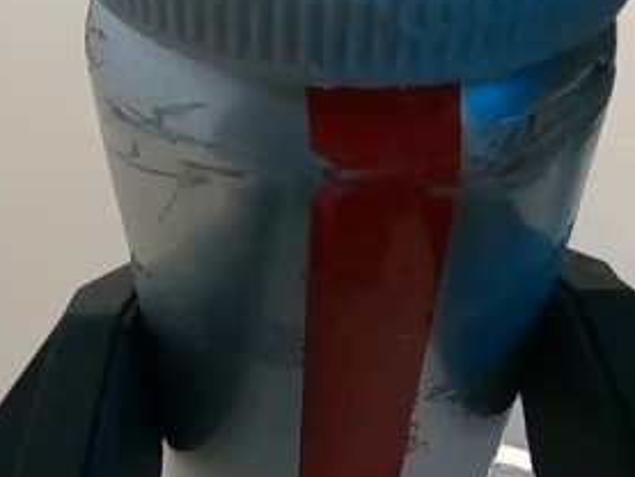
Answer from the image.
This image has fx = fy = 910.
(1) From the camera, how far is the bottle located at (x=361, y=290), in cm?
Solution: 7.9 cm
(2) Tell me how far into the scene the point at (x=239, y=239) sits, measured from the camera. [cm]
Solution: 7.7 cm
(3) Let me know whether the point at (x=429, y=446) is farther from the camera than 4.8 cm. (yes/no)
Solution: Yes
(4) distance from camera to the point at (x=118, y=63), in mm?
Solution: 75 mm
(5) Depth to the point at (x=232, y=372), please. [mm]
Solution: 90 mm
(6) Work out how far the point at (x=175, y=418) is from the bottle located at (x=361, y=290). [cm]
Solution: 3.6 cm
